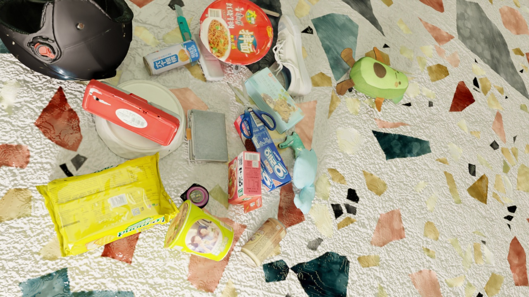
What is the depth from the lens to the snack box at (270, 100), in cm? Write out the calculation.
Edge pixels: (252, 74), (293, 126)
Actual span parallel to the image plane ≈ 17.9 cm
Span in pixels = √((293 - 252)² + (126 - 74)²) = 66 px
Focal length ≈ 380 px
Depth = focal length · actual span / span in pixels = 380 · 17.9 / 66 = 103.1 cm
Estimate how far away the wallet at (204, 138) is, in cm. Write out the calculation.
Edge pixels: (207, 111), (207, 161)
Actual span parallel to the image plane ≈ 12.4 cm
Span in pixels = 161 - 111 = 50 px
Depth = focal length · actual span / span in pixels = 380 · 12.4 / 50 = 94.2 cm
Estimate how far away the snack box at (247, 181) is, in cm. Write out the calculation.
Edge pixels: (245, 150), (244, 212)
Actual span parallel to the image plane ≈ 14.5 cm
Span in pixels = √((245 - 244)² + (212 - 150)²) = 62 px
Depth = focal length · actual span / span in pixels = 380 · 14.5 / 62 = 88.9 cm
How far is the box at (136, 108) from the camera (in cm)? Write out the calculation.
Edge pixels: (84, 91), (176, 132)
Actual span parallel to the image plane ≈ 22.1 cm
Span in pixels = √((176 - 84)² + (132 - 91)²) = 101 px
Depth = focal length · actual span / span in pixels = 380 · 22.1 / 101 = 83.1 cm
